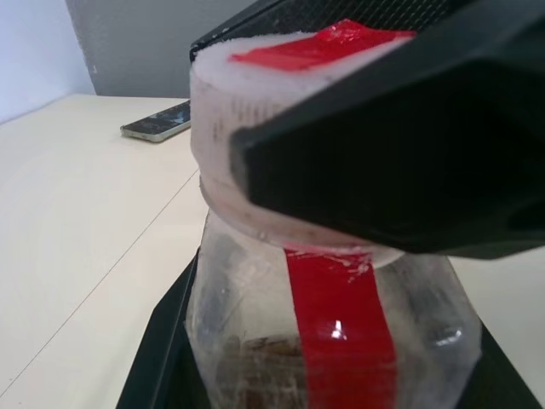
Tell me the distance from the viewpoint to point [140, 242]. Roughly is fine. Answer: Approximately 11in.
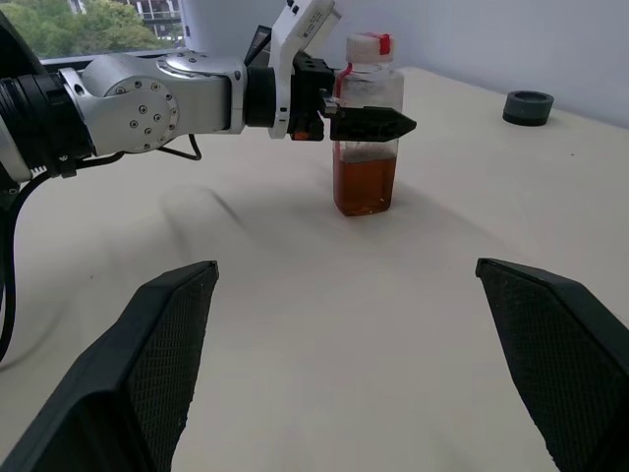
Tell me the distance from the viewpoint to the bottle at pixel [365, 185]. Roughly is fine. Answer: Approximately 15in.
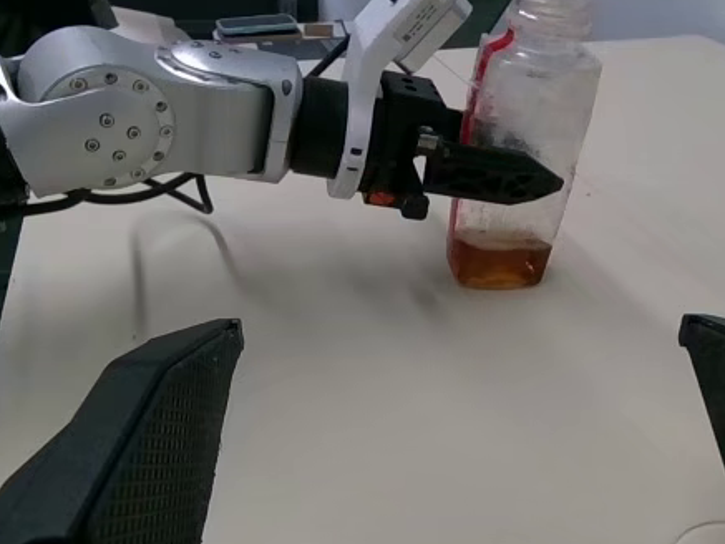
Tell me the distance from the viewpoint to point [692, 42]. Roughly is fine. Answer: Approximately 32in.
